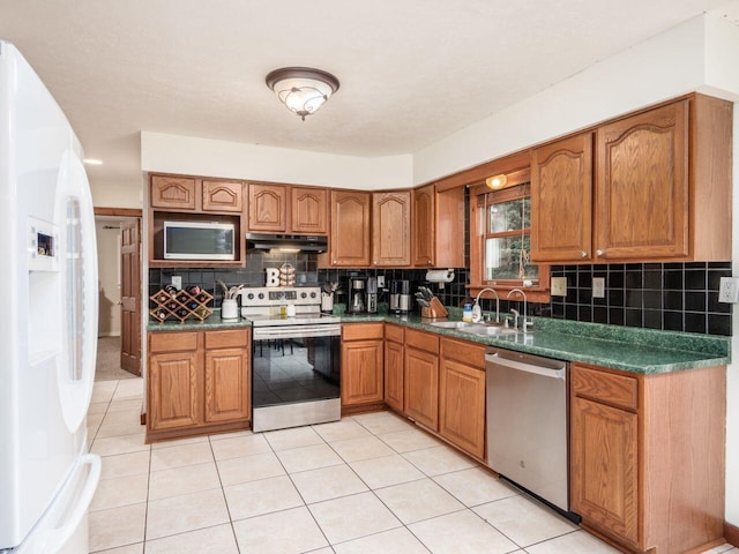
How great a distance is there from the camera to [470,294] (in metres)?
3.95

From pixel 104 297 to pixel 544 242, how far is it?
7952 mm

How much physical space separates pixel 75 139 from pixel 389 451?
8.88 feet

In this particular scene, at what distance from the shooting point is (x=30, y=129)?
93 cm

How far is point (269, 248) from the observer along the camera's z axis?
399cm

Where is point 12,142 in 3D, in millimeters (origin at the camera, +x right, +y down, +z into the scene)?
(-668, -251, 849)

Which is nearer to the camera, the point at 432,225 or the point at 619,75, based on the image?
the point at 619,75

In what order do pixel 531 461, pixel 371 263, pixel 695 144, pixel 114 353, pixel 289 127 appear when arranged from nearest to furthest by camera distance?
1. pixel 695 144
2. pixel 531 461
3. pixel 289 127
4. pixel 371 263
5. pixel 114 353

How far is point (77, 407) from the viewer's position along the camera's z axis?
1227 mm

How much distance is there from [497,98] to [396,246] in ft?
5.65

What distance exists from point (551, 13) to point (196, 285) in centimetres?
331

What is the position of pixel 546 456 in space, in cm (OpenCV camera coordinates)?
(93, 94, 238)

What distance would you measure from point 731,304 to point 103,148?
4683mm

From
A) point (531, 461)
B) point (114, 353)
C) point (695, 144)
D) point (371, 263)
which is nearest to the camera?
point (695, 144)

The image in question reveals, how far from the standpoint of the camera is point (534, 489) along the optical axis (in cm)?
247

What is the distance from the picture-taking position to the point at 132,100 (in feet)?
9.84

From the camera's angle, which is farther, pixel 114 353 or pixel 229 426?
pixel 114 353

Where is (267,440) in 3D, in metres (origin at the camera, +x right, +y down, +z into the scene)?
(-0.78, 1.25, 3.47)

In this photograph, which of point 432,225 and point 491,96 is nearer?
point 491,96

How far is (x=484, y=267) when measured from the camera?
3.92m

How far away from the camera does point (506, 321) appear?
3324 mm

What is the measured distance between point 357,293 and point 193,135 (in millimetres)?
2016

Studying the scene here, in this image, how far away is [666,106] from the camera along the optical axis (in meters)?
2.14
